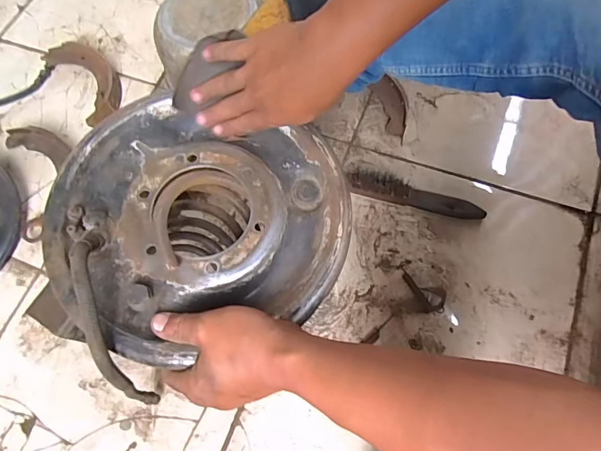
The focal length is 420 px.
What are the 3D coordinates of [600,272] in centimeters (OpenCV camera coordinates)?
(45.0, 7.0, 62.6)

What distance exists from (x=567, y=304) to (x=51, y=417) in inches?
30.24

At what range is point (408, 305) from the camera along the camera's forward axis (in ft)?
2.06

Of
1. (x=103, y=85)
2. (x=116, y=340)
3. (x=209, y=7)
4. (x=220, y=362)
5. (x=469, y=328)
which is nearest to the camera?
(x=220, y=362)

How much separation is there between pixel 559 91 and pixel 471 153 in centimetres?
30.0

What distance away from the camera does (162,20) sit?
27.77 inches

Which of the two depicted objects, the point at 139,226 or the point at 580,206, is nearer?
the point at 139,226

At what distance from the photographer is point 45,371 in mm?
627

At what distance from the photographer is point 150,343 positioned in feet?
1.10

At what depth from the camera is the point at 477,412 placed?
0.683 feet

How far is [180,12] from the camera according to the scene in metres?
0.70

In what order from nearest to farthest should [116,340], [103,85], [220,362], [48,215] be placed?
1. [220,362]
2. [116,340]
3. [48,215]
4. [103,85]

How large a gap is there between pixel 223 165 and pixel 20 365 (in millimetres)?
496

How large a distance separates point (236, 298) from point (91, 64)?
0.69 meters

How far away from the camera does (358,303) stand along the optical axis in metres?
0.64

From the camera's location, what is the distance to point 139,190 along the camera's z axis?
0.39m

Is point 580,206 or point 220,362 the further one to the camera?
point 580,206

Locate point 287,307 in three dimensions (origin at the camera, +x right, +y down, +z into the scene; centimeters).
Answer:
(-1.1, 6.9, 35.2)

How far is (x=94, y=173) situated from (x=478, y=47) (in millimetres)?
418

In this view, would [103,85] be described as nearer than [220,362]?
No

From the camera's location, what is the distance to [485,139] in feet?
2.42

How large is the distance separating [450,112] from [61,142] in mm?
704

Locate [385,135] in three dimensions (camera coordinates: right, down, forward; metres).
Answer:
(0.152, -0.160, 0.745)
